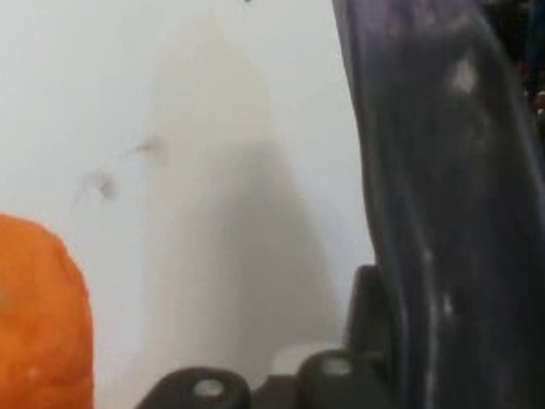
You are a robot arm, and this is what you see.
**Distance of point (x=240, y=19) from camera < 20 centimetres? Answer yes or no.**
No.

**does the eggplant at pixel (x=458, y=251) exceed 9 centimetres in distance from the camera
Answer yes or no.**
Yes.

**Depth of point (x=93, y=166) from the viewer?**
About 29.8 centimetres.

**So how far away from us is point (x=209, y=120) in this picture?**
About 32.1 centimetres.

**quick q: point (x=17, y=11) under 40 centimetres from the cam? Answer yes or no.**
Yes.

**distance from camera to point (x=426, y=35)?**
About 17.7 centimetres.

